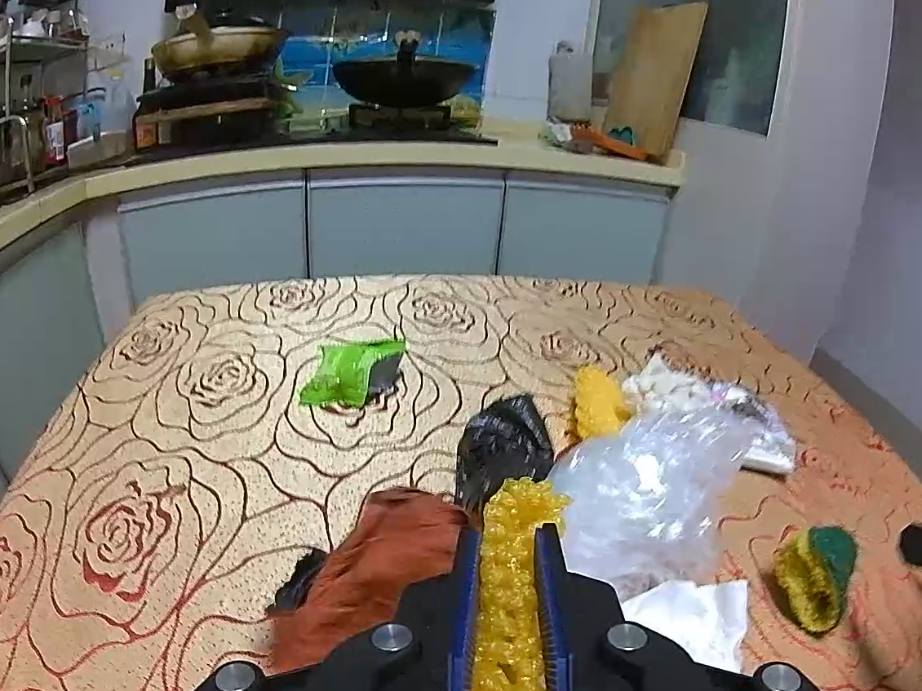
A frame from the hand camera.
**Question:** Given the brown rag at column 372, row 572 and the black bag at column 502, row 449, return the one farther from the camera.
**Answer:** black bag

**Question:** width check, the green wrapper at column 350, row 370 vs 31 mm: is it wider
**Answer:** yes

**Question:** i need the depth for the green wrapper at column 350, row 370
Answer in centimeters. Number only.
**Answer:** 30.0

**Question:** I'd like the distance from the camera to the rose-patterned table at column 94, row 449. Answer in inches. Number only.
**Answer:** 9.4

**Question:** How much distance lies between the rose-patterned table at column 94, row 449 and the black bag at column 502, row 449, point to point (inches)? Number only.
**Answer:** 10.1

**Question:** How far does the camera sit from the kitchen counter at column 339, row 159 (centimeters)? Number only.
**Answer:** 74.8

